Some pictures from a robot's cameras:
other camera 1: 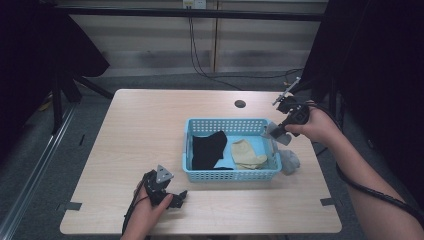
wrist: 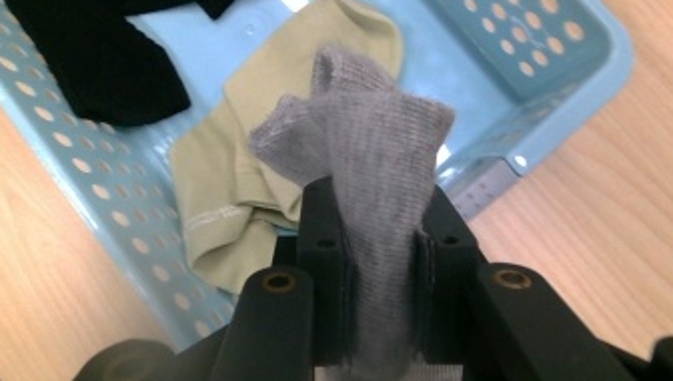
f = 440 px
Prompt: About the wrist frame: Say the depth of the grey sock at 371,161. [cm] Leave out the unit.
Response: 8.7

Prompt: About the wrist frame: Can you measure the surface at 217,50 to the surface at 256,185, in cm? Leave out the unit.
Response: 8.9

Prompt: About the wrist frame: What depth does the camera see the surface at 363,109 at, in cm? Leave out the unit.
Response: 8.8

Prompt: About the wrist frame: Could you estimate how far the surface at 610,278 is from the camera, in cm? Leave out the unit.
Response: 24.1

